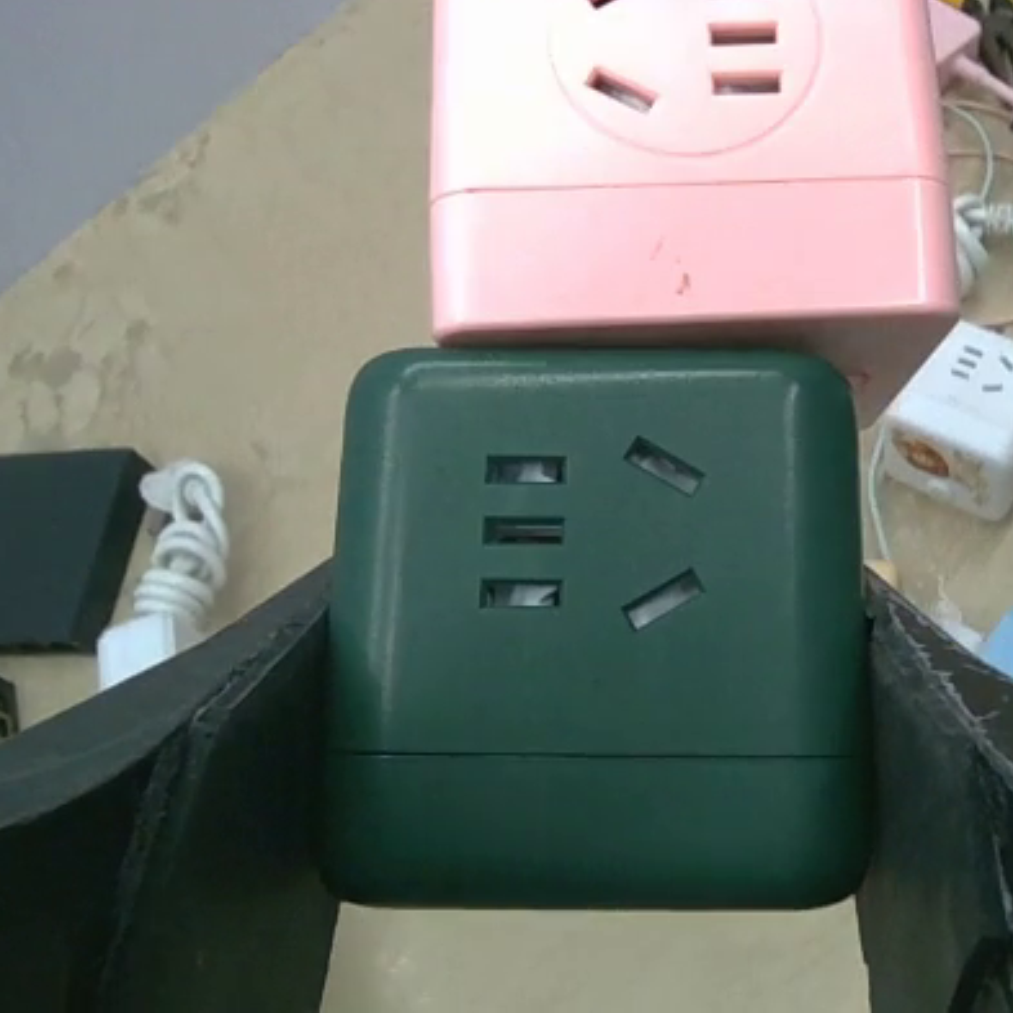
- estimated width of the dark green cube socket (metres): 0.054
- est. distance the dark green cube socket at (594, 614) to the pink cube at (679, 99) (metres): 0.057
